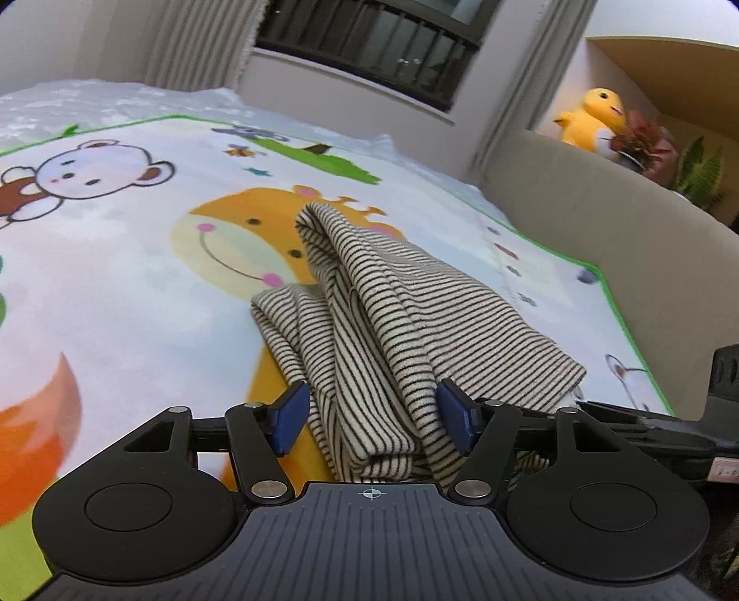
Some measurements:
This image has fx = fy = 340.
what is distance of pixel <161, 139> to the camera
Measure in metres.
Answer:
0.435
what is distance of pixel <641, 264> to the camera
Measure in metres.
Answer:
0.535
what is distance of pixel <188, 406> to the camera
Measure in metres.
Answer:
0.155
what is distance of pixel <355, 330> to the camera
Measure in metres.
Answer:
0.152
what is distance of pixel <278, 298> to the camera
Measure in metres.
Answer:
0.209
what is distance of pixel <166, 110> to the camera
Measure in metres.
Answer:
0.615
